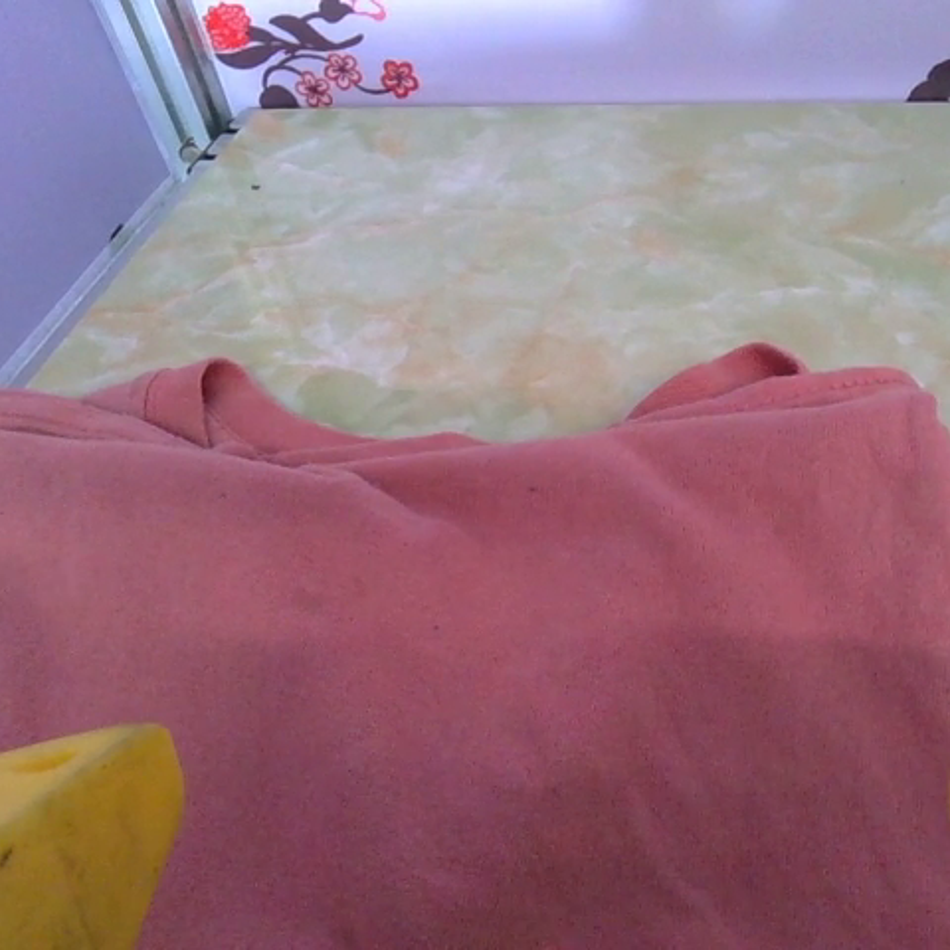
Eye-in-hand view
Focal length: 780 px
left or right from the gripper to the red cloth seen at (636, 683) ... right
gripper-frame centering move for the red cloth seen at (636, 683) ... right by 14 millimeters / down by 35 millimeters
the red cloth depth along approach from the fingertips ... 42 millimeters
